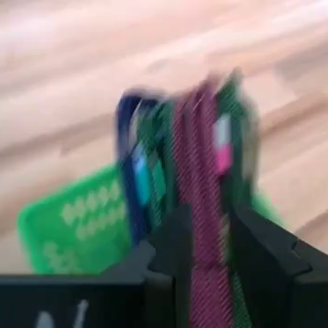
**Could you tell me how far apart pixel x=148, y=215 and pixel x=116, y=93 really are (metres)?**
The actual distance between pixel x=148, y=215 and pixel x=116, y=93 is close to 0.146 m.

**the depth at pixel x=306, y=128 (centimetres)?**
The distance between the lens and pixel x=306, y=128 is 24.6 cm.

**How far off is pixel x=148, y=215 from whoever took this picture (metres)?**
In this image, the depth of pixel x=148, y=215 is roughly 0.137 m.

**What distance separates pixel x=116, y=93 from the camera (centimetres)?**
From the viewpoint of this photo, pixel x=116, y=93 is 25.2 cm away.

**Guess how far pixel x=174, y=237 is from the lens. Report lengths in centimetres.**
The z-distance from the camera to pixel x=174, y=237 is 7.6 cm.

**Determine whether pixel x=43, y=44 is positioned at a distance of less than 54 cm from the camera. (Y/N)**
Y

